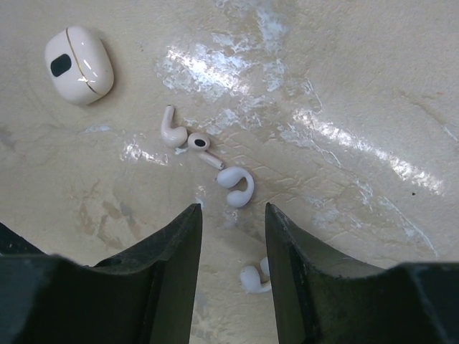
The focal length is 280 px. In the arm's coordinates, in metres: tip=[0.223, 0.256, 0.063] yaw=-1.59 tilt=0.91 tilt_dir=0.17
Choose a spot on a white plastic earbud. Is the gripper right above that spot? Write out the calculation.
White plastic earbud: pixel (232, 175)
Where the gripper would land: (248, 203)
Error right in the picture ~ -0.010 m
Error up in the picture ~ 0.019 m
Picture right, in the arm's axes = (cos(yaw), sin(yaw)) = (cos(-1.59), sin(-1.59)) = (-0.019, -1.000)
Picture up, in the arm's axes = (-sin(yaw), cos(yaw)) = (1.000, -0.019)
Move = error right * picture right + error up * picture up = -0.010 * (-0.019, -1.000) + 0.019 * (1.000, -0.019) = (0.019, 0.010) m
New position = tip + move = (0.223, 0.256) + (0.019, 0.010) = (0.242, 0.266) m
Distance to move = sqrt(0.019**2 + 0.010**2) = 0.021 m
Lined up (within 0.02 m)? 0.021 >= 0.02, so no
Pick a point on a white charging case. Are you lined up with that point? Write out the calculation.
White charging case: pixel (79, 66)
Where the gripper would land: (248, 203)
Error right in the picture ~ -0.117 m
Error up in the picture ~ 0.095 m
Picture right, in the arm's axes = (cos(yaw), sin(yaw)) = (cos(-1.59), sin(-1.59)) = (-0.019, -1.000)
Picture up, in the arm's axes = (-sin(yaw), cos(yaw)) = (1.000, -0.019)
Move = error right * picture right + error up * picture up = -0.117 * (-0.019, -1.000) + 0.095 * (1.000, -0.019) = (0.097, 0.115) m
New position = tip + move = (0.223, 0.256) + (0.097, 0.115) = (0.320, 0.371) m
Distance to move = sqrt(0.097**2 + 0.115**2) = 0.150 m
Lined up (within 0.02 m)? 0.150 >= 0.02, so no
